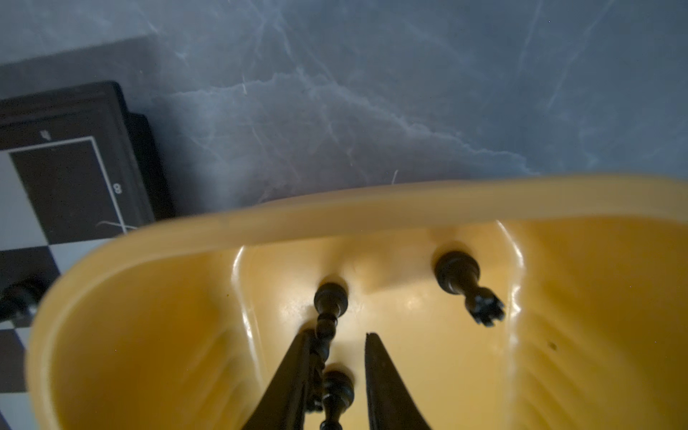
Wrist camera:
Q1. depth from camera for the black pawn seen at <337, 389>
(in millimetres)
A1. Approximately 118 millimetres

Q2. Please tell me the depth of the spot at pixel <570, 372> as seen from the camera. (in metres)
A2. Approximately 0.092 metres

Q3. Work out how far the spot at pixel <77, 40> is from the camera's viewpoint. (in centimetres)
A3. Approximately 9.7 centimetres

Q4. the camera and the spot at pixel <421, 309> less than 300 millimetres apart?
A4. Yes

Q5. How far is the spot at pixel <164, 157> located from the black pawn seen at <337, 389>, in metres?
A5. Approximately 0.129 metres

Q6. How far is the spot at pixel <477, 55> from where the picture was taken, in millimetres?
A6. Approximately 89 millimetres

